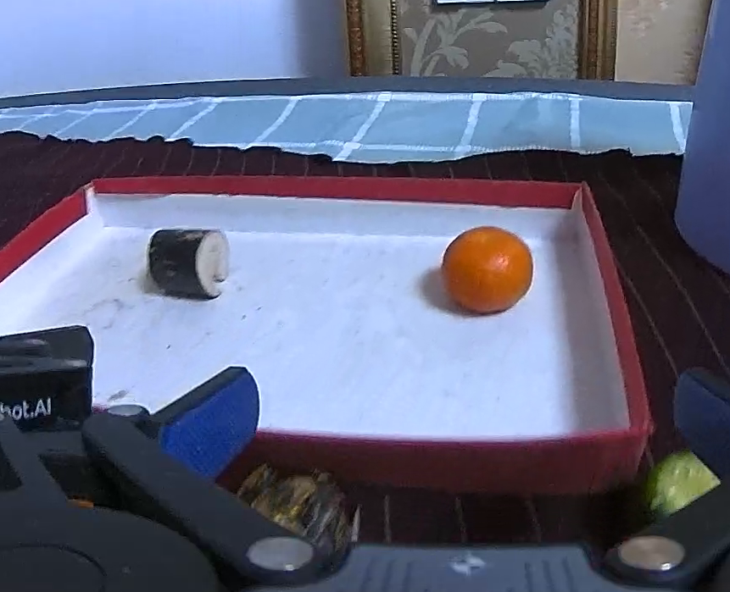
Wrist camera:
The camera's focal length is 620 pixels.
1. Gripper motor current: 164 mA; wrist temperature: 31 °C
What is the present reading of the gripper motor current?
164 mA
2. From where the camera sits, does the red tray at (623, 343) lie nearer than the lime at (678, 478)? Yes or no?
No
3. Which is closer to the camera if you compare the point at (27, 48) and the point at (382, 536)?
The point at (382, 536)
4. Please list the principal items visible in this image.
Shallow box, orange fruit, dark cylindrical piece, green item, dark mottled item, blue object, gripper
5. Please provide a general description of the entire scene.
A shallow box with a white interior and red edges rests on a dark striped cloth, holding a round orange fruit and a dark cylindrical piece with a pale cut end. Parts of a black gripper with blue pads appear in the foreground, near a dark mottled item and a partly hidden green item. A light blue cloth with white lines, a pale wall and a patterned panel with a gold frame are visible in the background.
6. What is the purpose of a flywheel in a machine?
A flywheel stores rotational energy and helps to keep the speed of a machine steady.
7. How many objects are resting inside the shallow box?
Two objects
